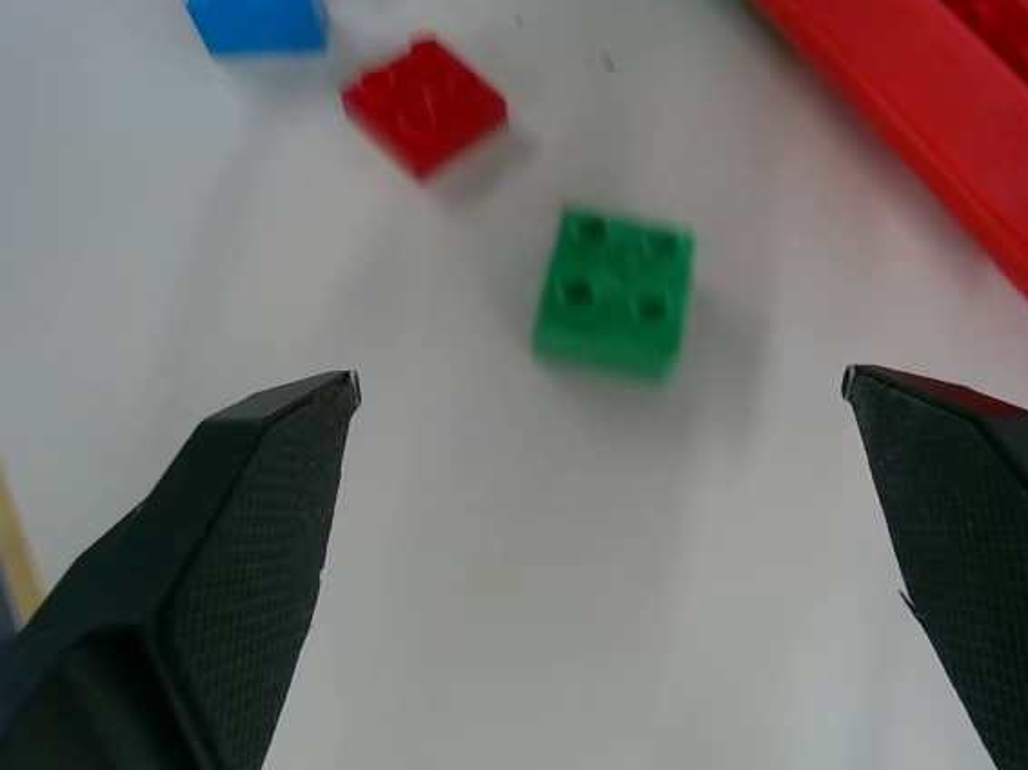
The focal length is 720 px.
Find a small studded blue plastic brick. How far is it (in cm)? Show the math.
Position in the image: (257, 6)
Edges: (188, 4), (322, 0)
Size in pixels = sqrt((322 - 188)^2 + (4 - 0)^2) = 134 px
Physical size ≈ 3.3 cm
Distance from the camera = focal length * physical size / size in pixels = 720 * 3.3 / 134 = 17.7 cm
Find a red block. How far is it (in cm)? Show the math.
Position in the image: (425, 106)
Edges: (382, 66), (469, 145)
Size in pixels = sqrt((469 - 382)^2 + (145 - 66)^2) = 118 px
Physical size ≈ 3.1 cm
Distance from the camera = focal length * physical size / size in pixels = 720 * 3.1 / 118 = 18.9 cm
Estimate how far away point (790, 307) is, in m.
0.186
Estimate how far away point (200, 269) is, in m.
0.180
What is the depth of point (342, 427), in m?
0.096
